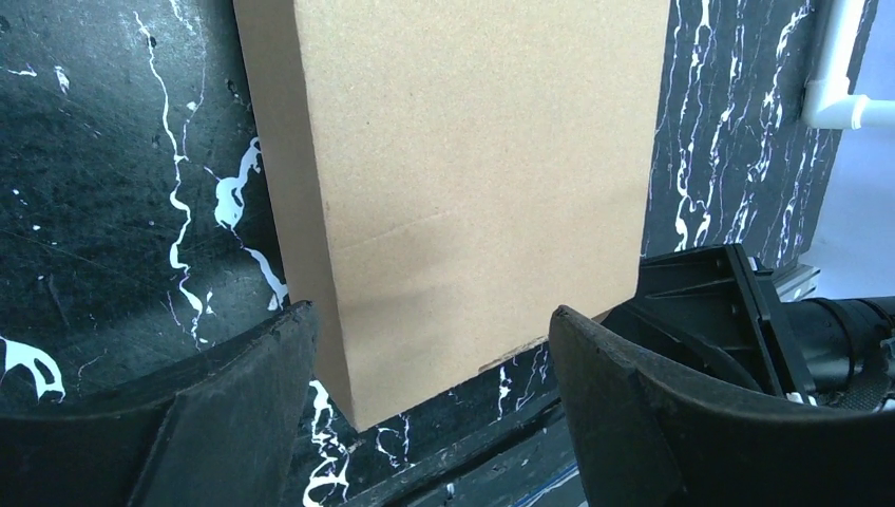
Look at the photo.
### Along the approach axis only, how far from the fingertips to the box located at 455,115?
About 0.058 meters, forward only.

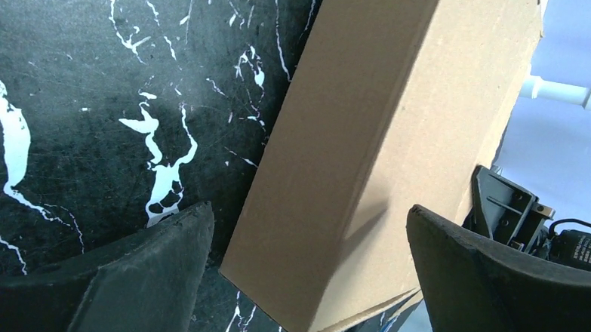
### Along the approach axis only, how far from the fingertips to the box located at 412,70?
About 0.032 meters, forward only.

